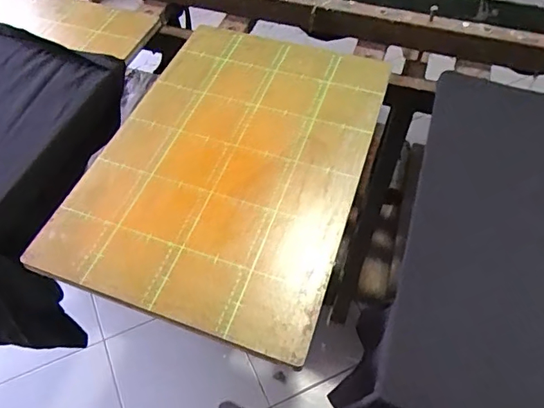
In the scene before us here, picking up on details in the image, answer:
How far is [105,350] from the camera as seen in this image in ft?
4.736

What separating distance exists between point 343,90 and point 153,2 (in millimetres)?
490

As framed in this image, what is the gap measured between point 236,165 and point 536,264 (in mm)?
624

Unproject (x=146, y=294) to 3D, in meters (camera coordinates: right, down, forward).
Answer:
(-0.160, 0.115, 0.593)

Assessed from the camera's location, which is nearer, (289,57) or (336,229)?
(336,229)

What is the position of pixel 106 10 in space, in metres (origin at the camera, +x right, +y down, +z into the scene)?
(-0.338, -0.396, 0.926)

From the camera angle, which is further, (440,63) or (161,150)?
(440,63)

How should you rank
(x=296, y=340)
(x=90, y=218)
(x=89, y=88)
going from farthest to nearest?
(x=89, y=88)
(x=90, y=218)
(x=296, y=340)

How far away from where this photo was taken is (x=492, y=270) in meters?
0.984

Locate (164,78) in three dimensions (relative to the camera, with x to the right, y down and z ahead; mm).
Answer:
(-194, -226, 826)

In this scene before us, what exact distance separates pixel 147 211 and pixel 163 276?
119 mm

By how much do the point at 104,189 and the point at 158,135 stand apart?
0.128 meters

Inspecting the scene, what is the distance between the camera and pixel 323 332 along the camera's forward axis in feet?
4.944

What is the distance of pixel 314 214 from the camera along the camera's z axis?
680 mm

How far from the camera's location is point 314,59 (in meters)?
0.862

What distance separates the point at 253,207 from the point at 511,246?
1.908 ft

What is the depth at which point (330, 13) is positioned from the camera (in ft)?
3.006

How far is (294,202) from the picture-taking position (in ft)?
2.260

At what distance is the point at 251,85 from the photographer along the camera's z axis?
81.8 centimetres

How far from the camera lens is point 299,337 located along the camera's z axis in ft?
1.876

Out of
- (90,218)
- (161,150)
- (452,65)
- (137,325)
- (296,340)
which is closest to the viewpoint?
(296,340)

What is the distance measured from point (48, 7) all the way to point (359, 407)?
93.5 centimetres
